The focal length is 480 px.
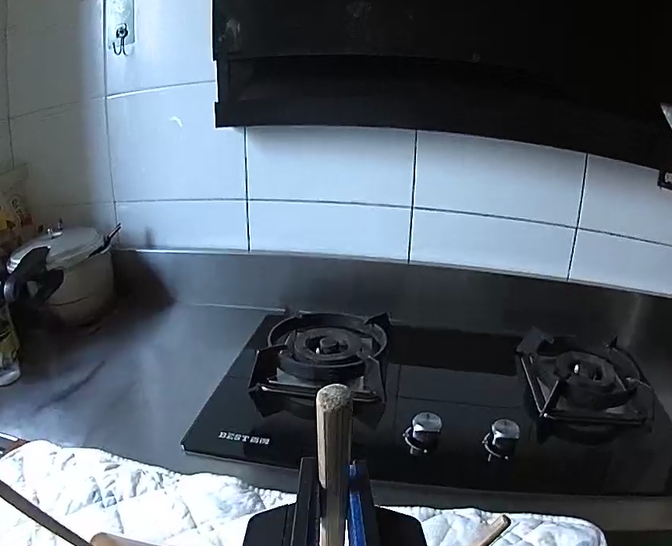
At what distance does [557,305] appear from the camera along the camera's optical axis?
0.893m

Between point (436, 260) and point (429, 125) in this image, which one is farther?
point (436, 260)

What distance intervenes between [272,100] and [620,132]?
623mm

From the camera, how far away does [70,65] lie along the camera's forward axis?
921 millimetres

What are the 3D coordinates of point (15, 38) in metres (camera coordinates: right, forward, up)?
(-0.790, 0.915, 0.639)

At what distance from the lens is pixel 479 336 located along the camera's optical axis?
899 mm

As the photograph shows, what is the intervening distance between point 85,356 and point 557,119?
3.114 feet

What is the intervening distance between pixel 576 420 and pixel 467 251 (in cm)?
40.1

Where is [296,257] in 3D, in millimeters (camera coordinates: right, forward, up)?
(-78, 964, 33)

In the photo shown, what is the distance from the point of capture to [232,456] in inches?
22.52

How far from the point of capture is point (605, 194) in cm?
82.9

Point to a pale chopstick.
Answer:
[332, 448]

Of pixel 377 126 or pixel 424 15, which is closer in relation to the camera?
pixel 424 15

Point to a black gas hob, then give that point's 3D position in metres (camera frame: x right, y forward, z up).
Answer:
(446, 416), at (0.161, 0.662, -0.205)

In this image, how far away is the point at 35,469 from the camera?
1.602 feet

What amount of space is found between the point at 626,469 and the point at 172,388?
2.287 feet

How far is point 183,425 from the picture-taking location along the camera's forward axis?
63.1cm

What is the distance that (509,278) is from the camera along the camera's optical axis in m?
0.899
